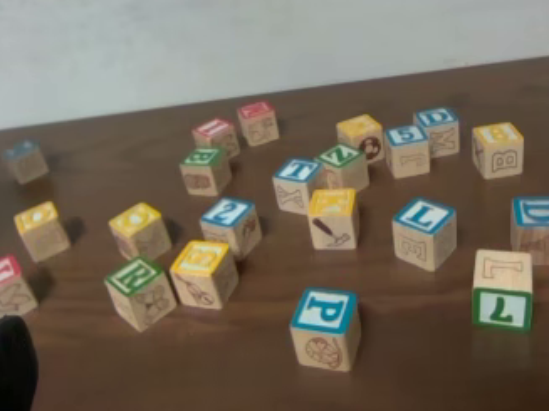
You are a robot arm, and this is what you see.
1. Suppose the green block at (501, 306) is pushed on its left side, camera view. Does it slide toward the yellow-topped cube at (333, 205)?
no
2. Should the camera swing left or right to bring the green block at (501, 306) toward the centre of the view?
right
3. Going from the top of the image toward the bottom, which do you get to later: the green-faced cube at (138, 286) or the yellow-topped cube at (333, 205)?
the green-faced cube
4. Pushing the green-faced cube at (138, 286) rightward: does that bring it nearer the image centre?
yes
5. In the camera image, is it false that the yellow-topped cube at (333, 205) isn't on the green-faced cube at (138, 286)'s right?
yes
